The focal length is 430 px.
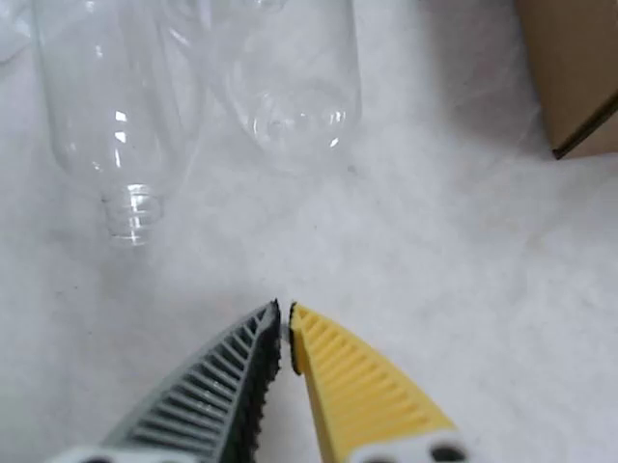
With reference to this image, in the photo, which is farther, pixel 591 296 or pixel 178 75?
pixel 178 75

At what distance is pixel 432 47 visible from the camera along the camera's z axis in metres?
0.177

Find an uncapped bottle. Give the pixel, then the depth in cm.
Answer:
(116, 105), 18.6 cm

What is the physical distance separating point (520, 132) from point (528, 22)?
0.044 meters

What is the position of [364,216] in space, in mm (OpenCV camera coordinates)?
(20, -6, 163)

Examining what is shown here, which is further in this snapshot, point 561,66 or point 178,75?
point 178,75

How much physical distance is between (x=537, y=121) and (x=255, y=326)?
129 millimetres

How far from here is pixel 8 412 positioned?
0.161 metres

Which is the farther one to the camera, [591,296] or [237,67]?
[237,67]

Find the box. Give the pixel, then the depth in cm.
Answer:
[579,77], 13.8 cm

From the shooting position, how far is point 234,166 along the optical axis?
174 mm

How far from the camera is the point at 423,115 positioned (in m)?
0.170

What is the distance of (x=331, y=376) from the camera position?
103 mm

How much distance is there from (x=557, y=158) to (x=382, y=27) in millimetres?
87

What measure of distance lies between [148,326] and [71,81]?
0.376 ft

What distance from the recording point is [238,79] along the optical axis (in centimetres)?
18.4

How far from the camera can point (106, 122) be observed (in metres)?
0.183

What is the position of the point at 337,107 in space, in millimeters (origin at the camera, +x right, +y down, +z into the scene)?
(11, -50, 175)

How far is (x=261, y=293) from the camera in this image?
0.527ft
